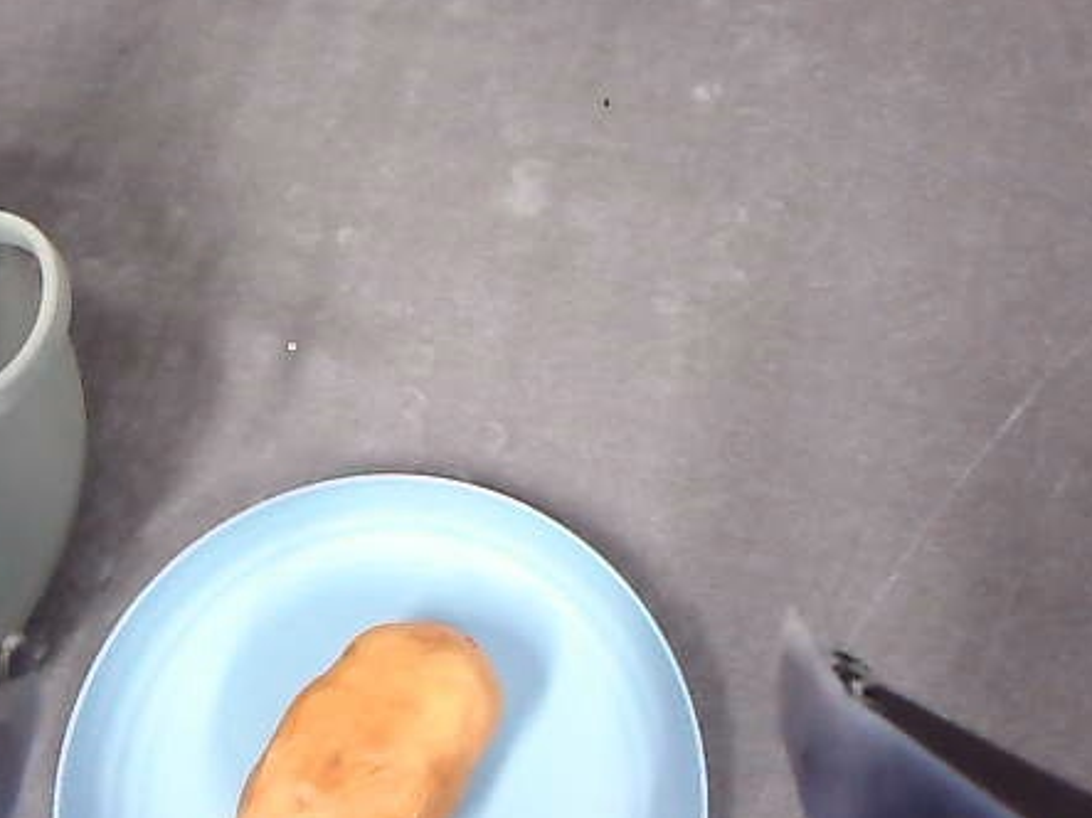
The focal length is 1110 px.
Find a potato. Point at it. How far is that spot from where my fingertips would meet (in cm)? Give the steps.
Where the fingertips would meet: pixel (412, 669), depth ~ 13.4 cm
Potato: pixel (358, 779), depth ~ 30.8 cm
Ahead = object depth - fingertip depth = 30.8 - 13.4 = 17.4 cm
Right of the fingertips ~ -1.5 cm
Down from the fingertips ~ 6.4 cm
Straight-line distance = sqrt(ahead**2 + right**2 + down**2) = sqrt(17.4**2 + (-1.5)**2 + 6.4**2) = 18.6 cm
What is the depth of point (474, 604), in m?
0.379
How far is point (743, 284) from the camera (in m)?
0.422
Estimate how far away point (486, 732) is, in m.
0.325
